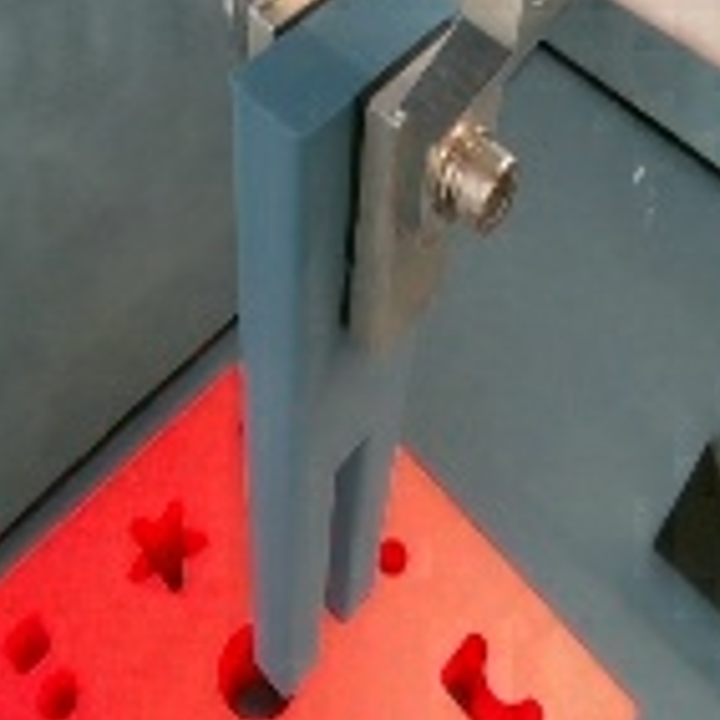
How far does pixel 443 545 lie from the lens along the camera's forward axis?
380 millimetres

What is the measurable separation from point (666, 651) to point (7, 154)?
385mm

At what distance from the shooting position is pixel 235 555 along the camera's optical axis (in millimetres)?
368

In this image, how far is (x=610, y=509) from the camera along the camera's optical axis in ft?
1.492

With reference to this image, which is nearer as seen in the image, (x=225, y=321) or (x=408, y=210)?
(x=408, y=210)

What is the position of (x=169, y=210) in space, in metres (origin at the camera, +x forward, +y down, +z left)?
(0.458, -0.065, 0.111)

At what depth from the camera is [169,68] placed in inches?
17.23

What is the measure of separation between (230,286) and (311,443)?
0.351m

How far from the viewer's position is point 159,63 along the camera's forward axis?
43.4cm

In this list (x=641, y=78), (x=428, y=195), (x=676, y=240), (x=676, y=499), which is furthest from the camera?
(x=641, y=78)

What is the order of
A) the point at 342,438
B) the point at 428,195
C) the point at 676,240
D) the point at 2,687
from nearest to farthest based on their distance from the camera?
1. the point at 428,195
2. the point at 342,438
3. the point at 2,687
4. the point at 676,240

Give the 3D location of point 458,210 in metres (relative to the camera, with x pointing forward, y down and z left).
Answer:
(0.114, -0.016, -0.014)

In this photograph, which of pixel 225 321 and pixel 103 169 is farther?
pixel 225 321

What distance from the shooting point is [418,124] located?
0.371 ft

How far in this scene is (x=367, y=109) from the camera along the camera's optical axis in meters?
0.119

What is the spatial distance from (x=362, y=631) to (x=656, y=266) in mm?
307

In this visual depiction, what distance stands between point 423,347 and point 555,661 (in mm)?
188

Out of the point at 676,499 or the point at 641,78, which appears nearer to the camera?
the point at 676,499

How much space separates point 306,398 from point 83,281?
1.046ft

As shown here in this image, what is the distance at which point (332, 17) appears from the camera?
0.127 meters

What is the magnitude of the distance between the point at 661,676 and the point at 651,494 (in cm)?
8.3

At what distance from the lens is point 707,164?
0.598 metres

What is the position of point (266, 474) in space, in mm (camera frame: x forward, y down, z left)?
(165, 18, 20)
